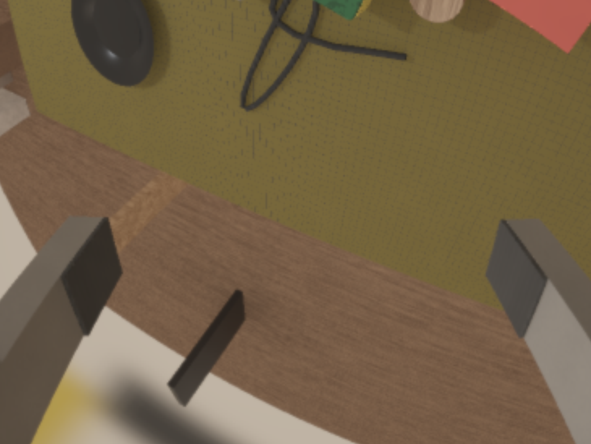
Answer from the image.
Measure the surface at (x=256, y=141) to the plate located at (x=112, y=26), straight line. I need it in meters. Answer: Best guess: 0.224 meters.
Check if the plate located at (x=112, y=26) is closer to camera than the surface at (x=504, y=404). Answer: Yes
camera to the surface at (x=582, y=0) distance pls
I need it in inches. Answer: The camera is 6.6 inches from the surface at (x=582, y=0).
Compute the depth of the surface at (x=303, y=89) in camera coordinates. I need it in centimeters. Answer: Looks like 36.7 centimeters.
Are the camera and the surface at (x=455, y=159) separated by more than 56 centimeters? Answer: No
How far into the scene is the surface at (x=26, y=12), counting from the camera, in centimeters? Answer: That's 48.5 centimeters.
